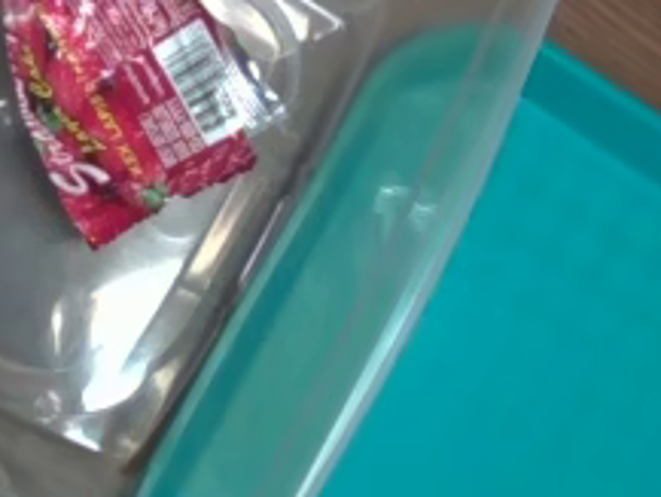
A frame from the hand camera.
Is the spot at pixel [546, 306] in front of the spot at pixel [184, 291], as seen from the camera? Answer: Nope
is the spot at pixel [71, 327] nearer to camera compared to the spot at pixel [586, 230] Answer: Yep
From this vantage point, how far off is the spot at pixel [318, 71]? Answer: Its depth is about 32.9 cm.
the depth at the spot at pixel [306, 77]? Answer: 32.7 cm or so.
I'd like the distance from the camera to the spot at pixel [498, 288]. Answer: I'd say 35.5 cm.
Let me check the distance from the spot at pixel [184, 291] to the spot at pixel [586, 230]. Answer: Looks like 14.4 cm.
